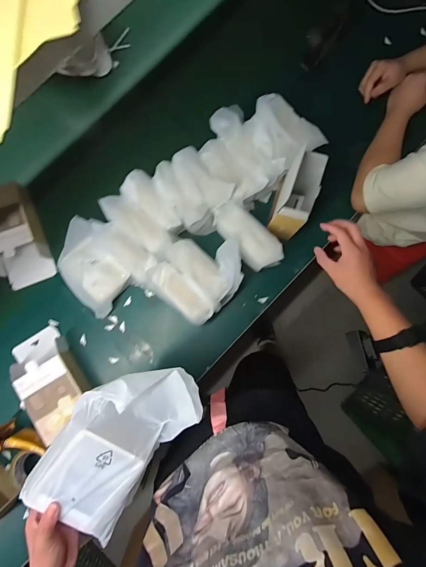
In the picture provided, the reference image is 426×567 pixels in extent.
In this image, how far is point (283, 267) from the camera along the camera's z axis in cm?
74.7

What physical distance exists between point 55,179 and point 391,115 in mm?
817

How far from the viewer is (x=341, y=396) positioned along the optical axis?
142.6cm

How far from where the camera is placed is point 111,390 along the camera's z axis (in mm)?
392

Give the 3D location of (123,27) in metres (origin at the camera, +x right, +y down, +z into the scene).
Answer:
(-0.235, -0.676, 0.790)

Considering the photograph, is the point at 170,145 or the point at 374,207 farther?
the point at 170,145

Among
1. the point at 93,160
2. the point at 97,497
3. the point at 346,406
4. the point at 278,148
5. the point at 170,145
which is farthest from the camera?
the point at 346,406

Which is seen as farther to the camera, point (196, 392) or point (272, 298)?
point (272, 298)

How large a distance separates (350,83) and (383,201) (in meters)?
0.326

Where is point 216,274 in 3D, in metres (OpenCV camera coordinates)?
(0.006, -0.019, 0.643)

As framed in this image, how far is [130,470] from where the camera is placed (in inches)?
16.42

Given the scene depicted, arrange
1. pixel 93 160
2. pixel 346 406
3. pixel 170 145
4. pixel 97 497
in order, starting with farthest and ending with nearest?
pixel 346 406 > pixel 170 145 > pixel 93 160 > pixel 97 497

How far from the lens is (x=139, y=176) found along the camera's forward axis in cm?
65.0

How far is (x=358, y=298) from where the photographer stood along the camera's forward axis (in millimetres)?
506

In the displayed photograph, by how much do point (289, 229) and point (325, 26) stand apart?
0.469 meters

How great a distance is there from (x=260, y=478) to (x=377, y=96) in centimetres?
86.9

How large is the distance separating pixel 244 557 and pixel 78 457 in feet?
0.824

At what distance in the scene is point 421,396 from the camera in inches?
16.75

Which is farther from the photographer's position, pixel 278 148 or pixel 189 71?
pixel 189 71

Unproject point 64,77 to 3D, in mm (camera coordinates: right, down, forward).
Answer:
(-379, -527, 764)

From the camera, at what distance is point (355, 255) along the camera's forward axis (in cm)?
50.5

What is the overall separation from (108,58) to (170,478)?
97.8 cm

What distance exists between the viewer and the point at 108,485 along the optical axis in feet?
1.365
